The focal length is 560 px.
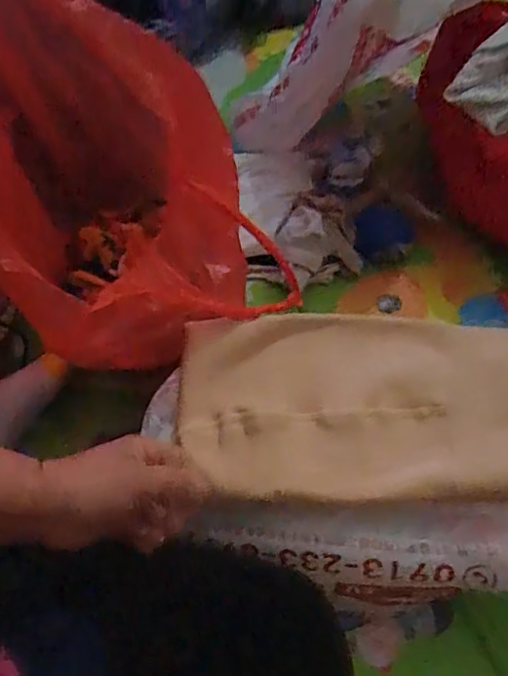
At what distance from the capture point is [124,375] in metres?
0.59

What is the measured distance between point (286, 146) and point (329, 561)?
0.49m

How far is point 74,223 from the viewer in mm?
634

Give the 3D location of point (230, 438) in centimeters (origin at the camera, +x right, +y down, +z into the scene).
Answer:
(-1.9, 8.1, 44.1)

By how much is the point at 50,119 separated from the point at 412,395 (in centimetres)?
41.1

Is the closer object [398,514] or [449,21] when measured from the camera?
[398,514]

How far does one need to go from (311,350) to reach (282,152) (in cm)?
34.7

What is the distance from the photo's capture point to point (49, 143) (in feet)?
1.83

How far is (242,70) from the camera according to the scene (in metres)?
0.94

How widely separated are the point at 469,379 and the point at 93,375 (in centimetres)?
36.5

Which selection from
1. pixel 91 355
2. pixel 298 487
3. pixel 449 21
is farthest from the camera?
pixel 449 21

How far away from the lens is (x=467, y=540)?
16.68 inches

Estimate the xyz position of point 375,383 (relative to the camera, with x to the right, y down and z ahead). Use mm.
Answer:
(96, 37, 450)

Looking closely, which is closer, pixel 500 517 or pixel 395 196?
pixel 500 517

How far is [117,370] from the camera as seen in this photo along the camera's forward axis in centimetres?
57.7

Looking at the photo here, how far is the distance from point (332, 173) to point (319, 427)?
375mm

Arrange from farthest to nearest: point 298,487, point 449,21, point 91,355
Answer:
point 449,21
point 91,355
point 298,487

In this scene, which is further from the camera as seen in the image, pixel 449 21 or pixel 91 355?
pixel 449 21

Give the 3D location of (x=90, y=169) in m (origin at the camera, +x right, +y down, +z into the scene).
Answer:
(-0.168, -0.172, 0.583)

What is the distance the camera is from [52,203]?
0.62 m

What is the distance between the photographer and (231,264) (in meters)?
0.52

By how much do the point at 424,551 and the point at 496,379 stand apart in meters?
0.14

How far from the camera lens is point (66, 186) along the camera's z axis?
0.60 m
